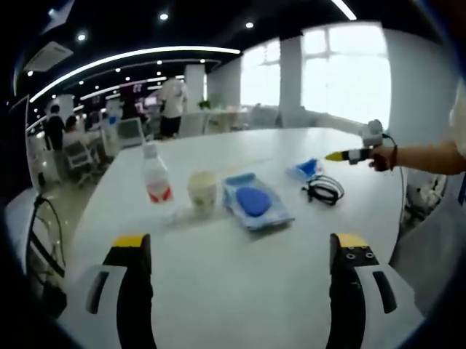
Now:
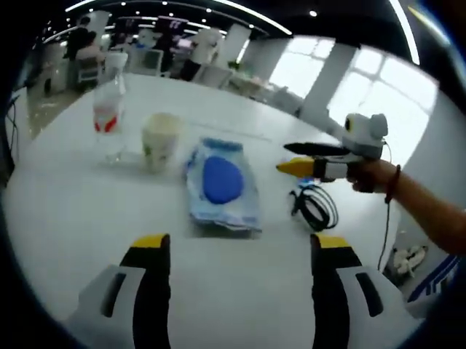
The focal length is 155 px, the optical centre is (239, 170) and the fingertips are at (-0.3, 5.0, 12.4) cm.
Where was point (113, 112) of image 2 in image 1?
[165, 184]
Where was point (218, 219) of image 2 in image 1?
[265, 222]
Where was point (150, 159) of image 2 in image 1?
[202, 207]
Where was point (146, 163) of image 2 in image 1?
[199, 211]
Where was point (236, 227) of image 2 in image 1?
[277, 222]
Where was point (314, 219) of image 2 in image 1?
[327, 198]
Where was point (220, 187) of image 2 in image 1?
[256, 205]
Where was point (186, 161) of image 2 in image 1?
[223, 199]
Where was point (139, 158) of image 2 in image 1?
[191, 209]
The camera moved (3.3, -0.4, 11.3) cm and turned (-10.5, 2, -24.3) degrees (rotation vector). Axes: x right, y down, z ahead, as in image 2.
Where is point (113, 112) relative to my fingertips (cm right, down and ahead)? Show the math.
In image 1: (165, 184)
Lens distortion: too large to triangulate
Estimated depth ≈ 14.3 cm
Right of the camera ≈ -16.7 cm
Down from the camera ≈ -7.7 cm
From the fingertips = (right, down, depth) - fingertips = (-16.7, -7.7, 14.3) - (-0.3, 5.0, 12.4) = (-16.4, -12.7, 1.9) cm
Between the fingers? no
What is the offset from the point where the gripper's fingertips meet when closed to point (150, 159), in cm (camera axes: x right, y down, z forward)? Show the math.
In image 1: (202, 207)
Lens distortion: too large to triangulate
Estimated depth ≈ 20.6 cm
Right of the camera ≈ -13.4 cm
Down from the camera ≈ -1.7 cm
From the fingertips = (right, down, depth) - fingertips = (-13.4, -1.7, 20.6) - (-0.3, 5.0, 12.4) = (-13.1, -6.7, 8.2) cm
Between the fingers? no
